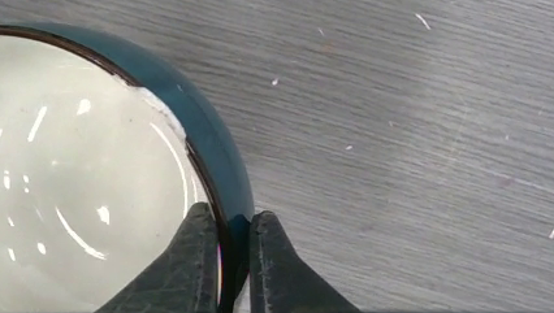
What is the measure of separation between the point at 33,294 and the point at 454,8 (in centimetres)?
22.1

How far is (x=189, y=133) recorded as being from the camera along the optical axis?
0.122 metres

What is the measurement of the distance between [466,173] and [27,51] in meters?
0.215

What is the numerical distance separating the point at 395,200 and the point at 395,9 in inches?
3.70

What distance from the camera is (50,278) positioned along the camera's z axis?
170mm

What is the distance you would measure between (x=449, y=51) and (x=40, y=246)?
0.667 feet

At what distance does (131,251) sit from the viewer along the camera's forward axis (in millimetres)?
169

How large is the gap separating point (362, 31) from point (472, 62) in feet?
0.181

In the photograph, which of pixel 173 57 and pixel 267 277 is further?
pixel 173 57

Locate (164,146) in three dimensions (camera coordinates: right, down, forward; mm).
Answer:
(-32, -3, 160)

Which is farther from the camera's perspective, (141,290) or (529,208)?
(529,208)

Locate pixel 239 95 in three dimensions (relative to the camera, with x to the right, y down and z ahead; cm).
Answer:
(-1.9, -3.1, 28.3)

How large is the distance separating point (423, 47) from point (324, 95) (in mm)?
52

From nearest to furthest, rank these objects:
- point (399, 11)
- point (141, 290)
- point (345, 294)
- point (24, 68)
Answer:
point (141, 290)
point (24, 68)
point (399, 11)
point (345, 294)

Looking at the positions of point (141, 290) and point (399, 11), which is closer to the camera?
point (141, 290)

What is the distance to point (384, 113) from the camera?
0.281 m

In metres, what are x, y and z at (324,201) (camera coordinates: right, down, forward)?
(0.024, 0.023, 0.289)

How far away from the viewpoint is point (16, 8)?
28.0 centimetres

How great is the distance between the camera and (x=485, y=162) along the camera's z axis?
28.3 cm

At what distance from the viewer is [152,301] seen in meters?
0.084

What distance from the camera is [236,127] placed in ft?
0.936

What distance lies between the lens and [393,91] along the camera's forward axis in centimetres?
27.9

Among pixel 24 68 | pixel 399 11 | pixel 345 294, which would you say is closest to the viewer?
pixel 24 68
